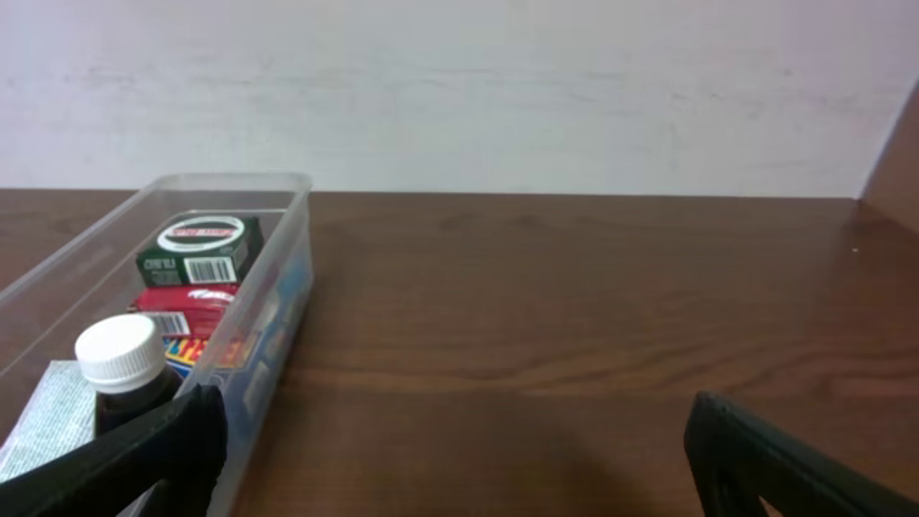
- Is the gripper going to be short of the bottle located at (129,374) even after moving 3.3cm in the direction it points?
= Yes
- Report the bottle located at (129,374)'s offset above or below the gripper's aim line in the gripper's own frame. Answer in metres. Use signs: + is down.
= 0.051
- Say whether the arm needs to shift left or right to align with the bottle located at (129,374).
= left
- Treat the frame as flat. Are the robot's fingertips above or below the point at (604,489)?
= Above
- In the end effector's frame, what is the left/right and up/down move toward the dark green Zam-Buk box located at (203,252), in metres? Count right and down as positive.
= -0.167, 0.052
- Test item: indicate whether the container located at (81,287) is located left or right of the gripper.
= left
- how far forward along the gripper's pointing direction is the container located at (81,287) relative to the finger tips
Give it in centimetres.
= 18.4
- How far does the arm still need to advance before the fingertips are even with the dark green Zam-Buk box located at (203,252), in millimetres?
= 204
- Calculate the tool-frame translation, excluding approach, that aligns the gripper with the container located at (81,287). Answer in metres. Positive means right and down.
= -0.238, 0.068
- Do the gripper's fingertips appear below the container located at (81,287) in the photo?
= Yes
